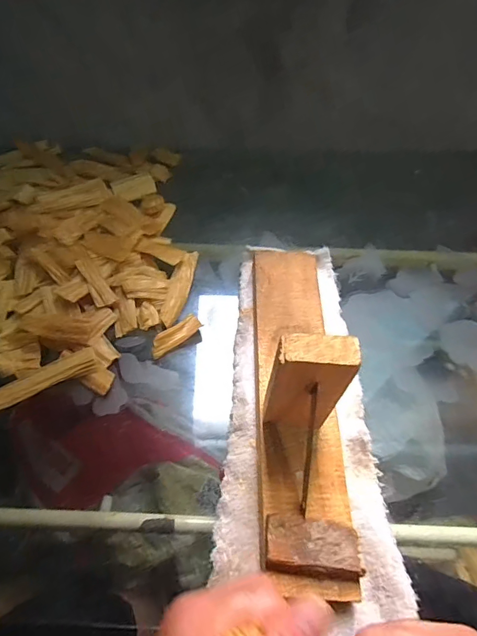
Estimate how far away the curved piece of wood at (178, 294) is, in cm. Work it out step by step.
Opposite edges: (190, 252), (166, 327)
Physical size ~ 7.6 cm
Size in the image = sqrt((190 - 166)**2 + (327 - 252)**2) = 79 px
Focal length ~ 400 px
Distance from the camera = focal length * physical size / size in the image = 400 * 7.6 / 79 = 38.5 cm
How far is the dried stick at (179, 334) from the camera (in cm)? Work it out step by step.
Opposite edges: (151, 353), (201, 324)
Physical size ~ 5.2 cm
Size in the image = sqrt((201 - 151)**2 + (353 - 324)**2) = 58 px
Distance from the camera = focal length * physical size / size in the image = 400 * 5.2 / 58 = 35.9 cm
